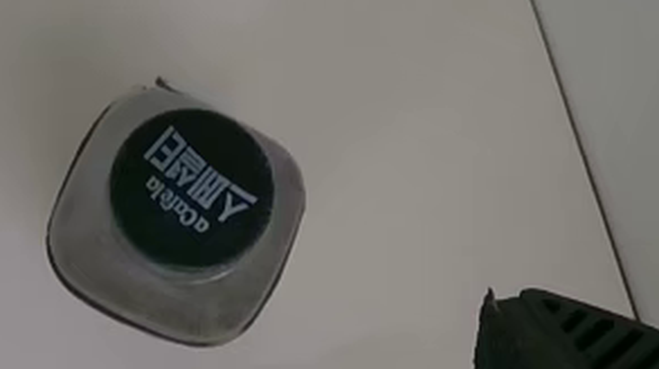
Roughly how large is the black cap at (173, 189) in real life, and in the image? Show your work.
Physical size ≈ 3.7 cm
Edges: (111, 189), (273, 189)
Apparent size = 273 - 111 = 162 px
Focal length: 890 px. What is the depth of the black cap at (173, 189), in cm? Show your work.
Depth = focal length × physical size / apparent size = 890 × 3.7 / 162 = 20.3 cm
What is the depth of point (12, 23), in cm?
36.5
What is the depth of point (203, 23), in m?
0.38
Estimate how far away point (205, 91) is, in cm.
37.3
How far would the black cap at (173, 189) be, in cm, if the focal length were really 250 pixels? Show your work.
Depth = focal length × physical size / apparent size = 250 × 3.7 / 162 = 5.7 cm
